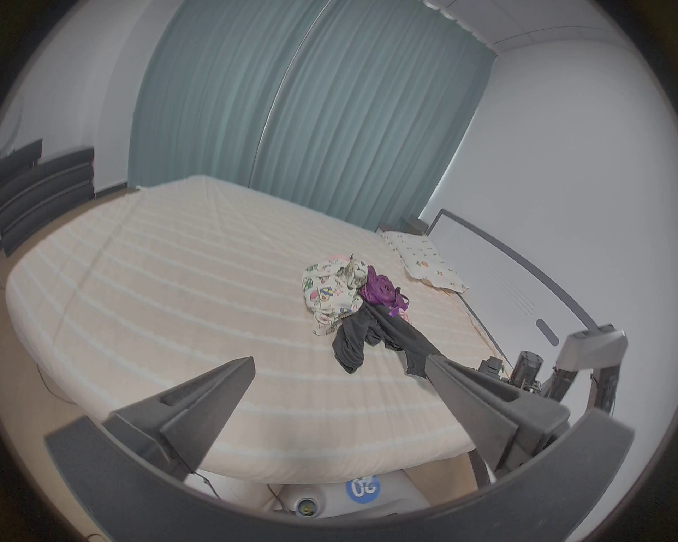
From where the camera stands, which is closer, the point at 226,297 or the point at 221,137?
the point at 226,297

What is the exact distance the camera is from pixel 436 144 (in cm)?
142.2

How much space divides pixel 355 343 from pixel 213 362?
0.333 meters

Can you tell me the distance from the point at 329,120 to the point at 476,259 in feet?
5.174

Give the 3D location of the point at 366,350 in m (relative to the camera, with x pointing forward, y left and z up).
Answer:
(0.476, -0.078, -0.218)

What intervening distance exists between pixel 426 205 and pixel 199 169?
2329 millimetres

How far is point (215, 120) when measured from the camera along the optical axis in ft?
3.812

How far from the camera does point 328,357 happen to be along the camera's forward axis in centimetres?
41.1

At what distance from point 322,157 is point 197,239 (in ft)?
4.351

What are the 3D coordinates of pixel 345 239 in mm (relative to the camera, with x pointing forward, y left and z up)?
(1110, -46, 192)

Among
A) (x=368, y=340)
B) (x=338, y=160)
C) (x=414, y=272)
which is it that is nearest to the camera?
(x=368, y=340)

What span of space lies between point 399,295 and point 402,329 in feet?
0.487

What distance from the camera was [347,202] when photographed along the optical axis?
1713mm

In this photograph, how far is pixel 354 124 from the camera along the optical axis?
131.4cm

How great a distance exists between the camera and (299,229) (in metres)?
0.964

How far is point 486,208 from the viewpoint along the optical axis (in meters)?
1.038

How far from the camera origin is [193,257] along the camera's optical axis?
18.77 inches

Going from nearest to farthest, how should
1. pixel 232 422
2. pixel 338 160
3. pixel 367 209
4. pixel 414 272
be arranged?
1. pixel 232 422
2. pixel 414 272
3. pixel 338 160
4. pixel 367 209

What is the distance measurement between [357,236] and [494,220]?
948mm

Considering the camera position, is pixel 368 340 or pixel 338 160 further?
pixel 338 160

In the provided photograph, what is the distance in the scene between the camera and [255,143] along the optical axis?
1325 mm

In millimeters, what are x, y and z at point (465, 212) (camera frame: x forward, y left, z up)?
(1220, -995, 459)

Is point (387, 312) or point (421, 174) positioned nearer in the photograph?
point (387, 312)
